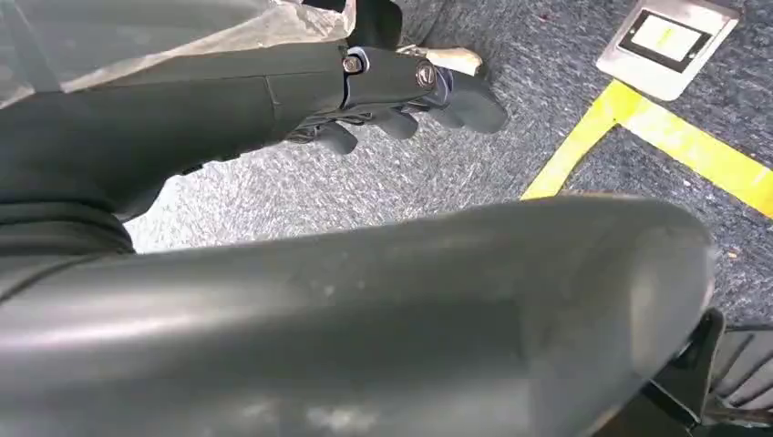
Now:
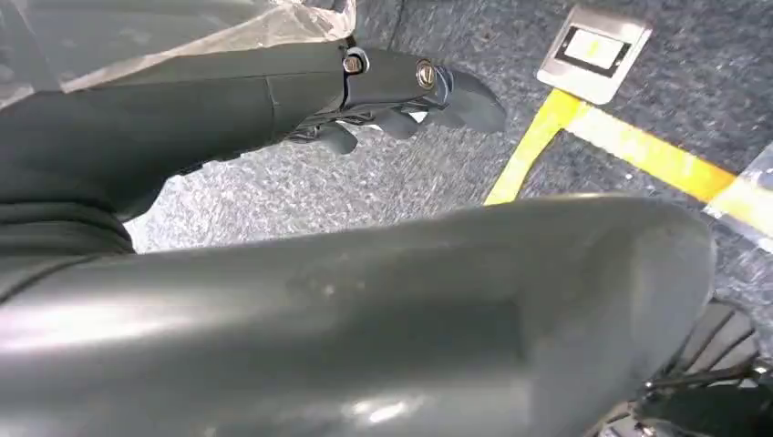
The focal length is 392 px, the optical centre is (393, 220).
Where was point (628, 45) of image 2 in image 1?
[707, 35]
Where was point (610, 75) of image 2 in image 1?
[681, 69]
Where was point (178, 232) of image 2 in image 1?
[207, 194]
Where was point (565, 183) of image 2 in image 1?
[614, 183]
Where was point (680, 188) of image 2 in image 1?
[745, 201]
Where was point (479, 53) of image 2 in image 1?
[534, 34]
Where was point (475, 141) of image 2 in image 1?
[519, 130]
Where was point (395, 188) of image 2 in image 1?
[428, 172]
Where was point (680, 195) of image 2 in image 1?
[744, 209]
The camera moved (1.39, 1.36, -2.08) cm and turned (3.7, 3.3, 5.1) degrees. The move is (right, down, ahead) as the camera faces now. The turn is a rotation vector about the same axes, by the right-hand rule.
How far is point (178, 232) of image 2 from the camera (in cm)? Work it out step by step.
In image 1: (207, 194)
Lens distortion: small
With the camera's turn undone = (207, 194) rotated by (-3.7, -3.3, -5.1) degrees = (178, 237)
Parallax in y = 237 - 232 = 5 px, too small to triangulate
Depth by eye ≈ 112.6 cm
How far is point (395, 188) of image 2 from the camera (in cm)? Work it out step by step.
In image 1: (428, 172)
Lens distortion: small
With the camera's turn undone = (428, 172) rotated by (-3.7, -3.3, -5.1) degrees = (402, 196)
Parallax in y = 196 - 188 = 8 px, too small to triangulate
Depth by eye ≈ 72.6 cm
